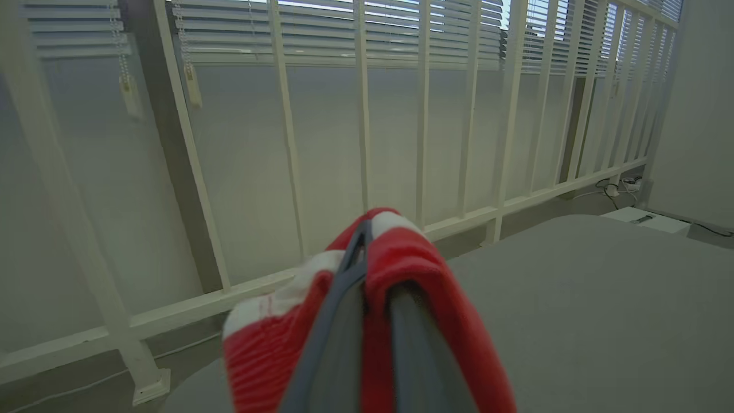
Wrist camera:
Q: Work out how far the point at [487, 102] is from the camera's viewpoint. Answer in mm. Return JSON.
A: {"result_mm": 1003}
Q: Work out how far the seat at [573, 297] is from the camera's viewpoint. Answer in mm. Return JSON.
A: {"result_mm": 402}
Q: Work out how far the point at [230, 59] is from the camera's viewpoint. Answer in mm. Return JSON.
A: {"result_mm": 597}
Q: Work out how far the point at [85, 374] is from the camera's viewpoint. Answer in mm. Return JSON.
A: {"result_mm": 569}
Q: Work out how far the point at [522, 142] is from the camera's viewpoint. Answer in mm. Return JSON.
A: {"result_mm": 1207}
Q: Work out how far the point at [531, 151] is from the camera's viewpoint. Answer in mm. Return JSON.
A: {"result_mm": 1246}
Q: camera to the point at [510, 356] distance pls
Answer in mm. Return JSON.
A: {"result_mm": 311}
